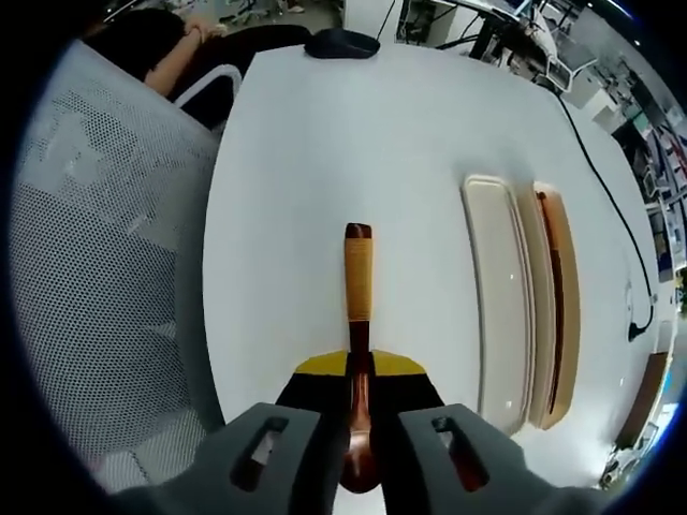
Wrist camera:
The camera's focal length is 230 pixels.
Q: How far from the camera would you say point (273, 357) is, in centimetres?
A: 14
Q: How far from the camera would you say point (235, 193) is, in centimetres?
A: 17
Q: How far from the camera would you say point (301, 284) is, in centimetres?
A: 15
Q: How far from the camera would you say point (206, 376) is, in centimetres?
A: 19
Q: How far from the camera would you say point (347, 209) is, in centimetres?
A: 17
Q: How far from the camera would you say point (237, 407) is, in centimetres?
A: 13
